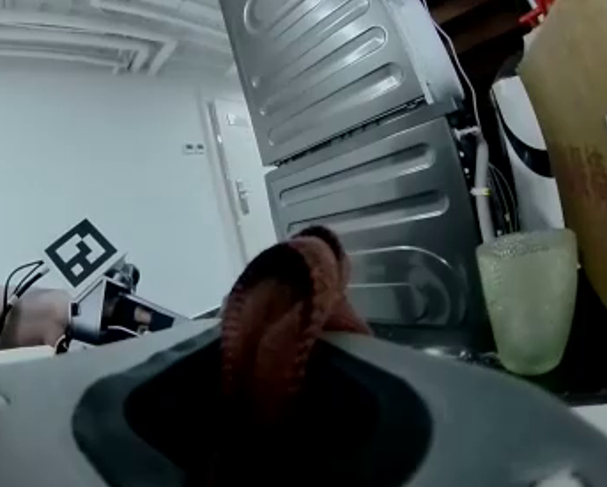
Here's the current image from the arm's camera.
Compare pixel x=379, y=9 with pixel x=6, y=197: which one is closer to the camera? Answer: pixel x=379, y=9
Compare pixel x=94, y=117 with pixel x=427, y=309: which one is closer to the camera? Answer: pixel x=427, y=309
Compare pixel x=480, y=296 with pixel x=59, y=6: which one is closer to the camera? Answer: pixel x=480, y=296
